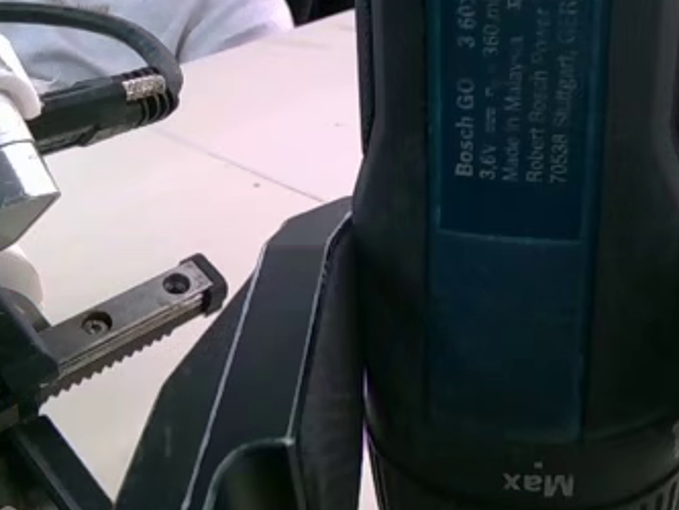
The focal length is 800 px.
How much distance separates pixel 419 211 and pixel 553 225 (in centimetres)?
1.2

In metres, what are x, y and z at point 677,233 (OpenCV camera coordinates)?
(0.030, -0.002, 0.069)

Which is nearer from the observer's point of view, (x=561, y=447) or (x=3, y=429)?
(x=561, y=447)

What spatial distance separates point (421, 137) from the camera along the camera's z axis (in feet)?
0.231

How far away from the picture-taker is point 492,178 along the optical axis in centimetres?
6.8

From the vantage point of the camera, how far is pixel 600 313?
0.231ft

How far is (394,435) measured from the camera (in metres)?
0.086

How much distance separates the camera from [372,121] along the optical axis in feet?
0.249

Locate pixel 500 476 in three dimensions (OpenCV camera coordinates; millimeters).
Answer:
(16, 22, 81)

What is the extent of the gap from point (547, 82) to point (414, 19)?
1.2 cm

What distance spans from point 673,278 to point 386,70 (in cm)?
3.2

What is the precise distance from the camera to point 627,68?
6.2 centimetres

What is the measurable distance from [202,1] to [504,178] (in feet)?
2.941

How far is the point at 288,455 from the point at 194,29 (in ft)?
2.950

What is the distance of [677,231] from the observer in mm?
69

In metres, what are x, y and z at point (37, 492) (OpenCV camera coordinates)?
(-0.047, 0.037, 0.135)

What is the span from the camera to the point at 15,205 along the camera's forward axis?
0.412ft

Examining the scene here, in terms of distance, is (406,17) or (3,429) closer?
(406,17)

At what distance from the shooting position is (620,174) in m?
0.066

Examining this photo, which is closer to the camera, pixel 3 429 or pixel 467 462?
pixel 467 462

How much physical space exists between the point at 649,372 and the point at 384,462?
3.2 cm
